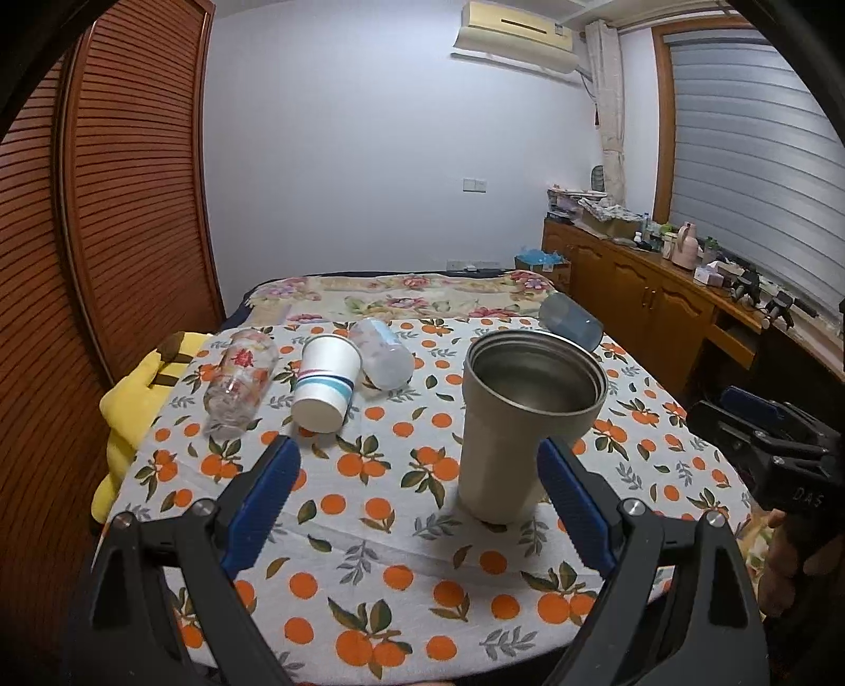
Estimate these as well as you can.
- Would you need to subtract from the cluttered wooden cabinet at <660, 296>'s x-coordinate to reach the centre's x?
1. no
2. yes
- 2
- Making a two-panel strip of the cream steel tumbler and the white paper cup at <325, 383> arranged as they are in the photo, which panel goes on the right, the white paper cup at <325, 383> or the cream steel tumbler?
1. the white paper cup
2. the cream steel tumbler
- 2
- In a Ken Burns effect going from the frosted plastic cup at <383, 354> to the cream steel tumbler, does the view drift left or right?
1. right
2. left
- 1
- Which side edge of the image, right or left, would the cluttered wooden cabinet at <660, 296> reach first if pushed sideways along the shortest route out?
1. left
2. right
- 2
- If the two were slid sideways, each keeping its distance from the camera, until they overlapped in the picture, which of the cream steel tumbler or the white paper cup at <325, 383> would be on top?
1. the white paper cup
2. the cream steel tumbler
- 2
